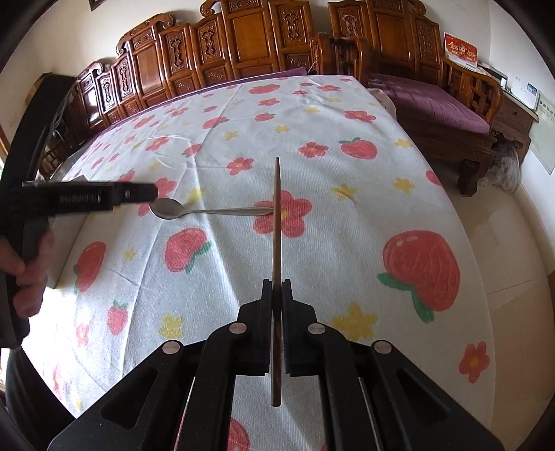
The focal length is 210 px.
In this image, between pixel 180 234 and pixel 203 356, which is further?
pixel 180 234

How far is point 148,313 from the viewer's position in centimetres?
15.8

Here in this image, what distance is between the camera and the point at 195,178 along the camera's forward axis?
25.5cm

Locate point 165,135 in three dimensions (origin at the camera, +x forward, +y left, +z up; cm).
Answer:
(37.4, 23.4, 20.9)

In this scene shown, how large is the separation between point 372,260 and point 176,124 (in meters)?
0.47

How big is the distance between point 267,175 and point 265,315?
17.8cm

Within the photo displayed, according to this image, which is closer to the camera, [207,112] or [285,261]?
[285,261]

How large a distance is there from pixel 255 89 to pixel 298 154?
0.34 metres

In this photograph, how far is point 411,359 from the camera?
0.357ft

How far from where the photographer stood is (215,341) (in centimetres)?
6.9

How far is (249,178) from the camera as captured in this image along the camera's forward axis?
0.779ft

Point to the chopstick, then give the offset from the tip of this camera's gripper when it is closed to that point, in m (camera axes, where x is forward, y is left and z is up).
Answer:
(276, 226), offset (0.024, 0.001, 0.042)

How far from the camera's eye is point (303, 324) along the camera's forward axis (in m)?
0.08

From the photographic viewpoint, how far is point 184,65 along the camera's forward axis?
911 mm

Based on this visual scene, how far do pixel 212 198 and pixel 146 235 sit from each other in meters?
0.09

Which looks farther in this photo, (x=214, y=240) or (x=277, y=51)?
(x=277, y=51)

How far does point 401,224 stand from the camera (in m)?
0.17

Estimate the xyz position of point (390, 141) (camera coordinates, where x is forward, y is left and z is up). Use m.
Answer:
(0.250, -0.161, 0.131)
